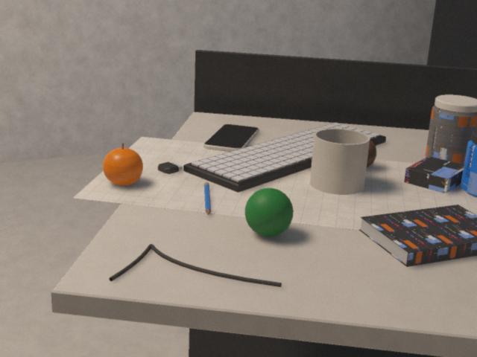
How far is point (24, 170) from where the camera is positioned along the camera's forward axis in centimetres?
336.2

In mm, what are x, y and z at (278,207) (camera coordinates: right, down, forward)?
(53, 39, 894)

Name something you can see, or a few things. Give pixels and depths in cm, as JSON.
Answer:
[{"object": "plug", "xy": [169, 167], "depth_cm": 114.0}]

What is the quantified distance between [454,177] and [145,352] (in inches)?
46.33

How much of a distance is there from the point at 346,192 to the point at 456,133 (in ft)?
0.884

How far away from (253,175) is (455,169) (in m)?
0.346

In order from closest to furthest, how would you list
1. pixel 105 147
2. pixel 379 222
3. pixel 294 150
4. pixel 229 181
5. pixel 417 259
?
pixel 417 259 → pixel 379 222 → pixel 229 181 → pixel 294 150 → pixel 105 147

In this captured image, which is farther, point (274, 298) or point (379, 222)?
point (379, 222)

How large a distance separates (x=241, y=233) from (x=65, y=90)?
2.734 m

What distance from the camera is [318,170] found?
109.5cm

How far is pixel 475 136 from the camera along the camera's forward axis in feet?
3.562

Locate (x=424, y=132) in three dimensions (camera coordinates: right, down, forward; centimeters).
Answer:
(40.2, -9.9, 145.9)

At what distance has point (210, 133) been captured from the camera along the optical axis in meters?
1.383

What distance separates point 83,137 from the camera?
359.1 cm

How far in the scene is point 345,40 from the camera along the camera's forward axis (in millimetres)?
4079

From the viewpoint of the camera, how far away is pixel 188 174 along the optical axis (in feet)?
3.766

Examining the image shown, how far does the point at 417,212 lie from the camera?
38.62 inches

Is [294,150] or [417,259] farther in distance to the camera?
[294,150]
